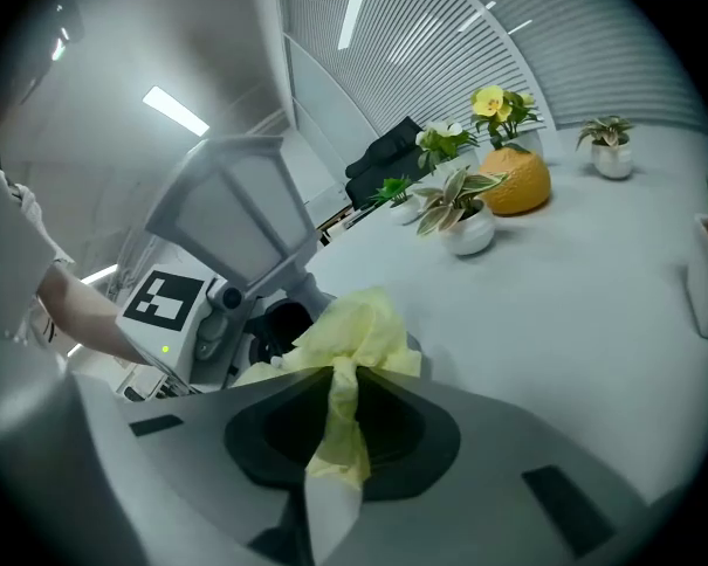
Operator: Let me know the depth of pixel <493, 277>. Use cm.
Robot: about 13.3 cm
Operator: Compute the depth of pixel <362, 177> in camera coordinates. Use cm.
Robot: about 136.9 cm
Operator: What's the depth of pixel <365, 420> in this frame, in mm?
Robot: about 92 mm
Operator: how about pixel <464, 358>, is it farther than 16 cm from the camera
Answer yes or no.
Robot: no
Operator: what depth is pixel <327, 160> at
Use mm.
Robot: about 2653 mm
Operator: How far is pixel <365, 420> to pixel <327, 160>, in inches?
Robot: about 134.1 in
